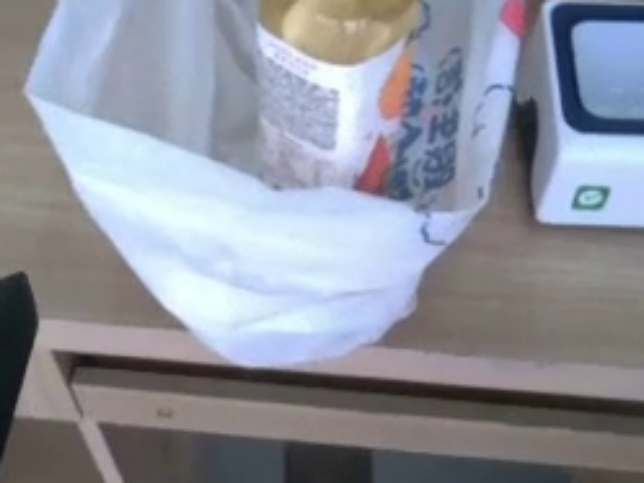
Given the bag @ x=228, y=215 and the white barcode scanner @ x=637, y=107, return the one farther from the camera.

The white barcode scanner.

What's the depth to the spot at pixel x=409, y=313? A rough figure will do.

0.42 m.

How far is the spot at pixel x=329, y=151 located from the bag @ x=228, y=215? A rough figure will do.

0.07 m.

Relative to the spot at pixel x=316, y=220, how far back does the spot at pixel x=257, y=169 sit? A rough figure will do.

0.11 m.

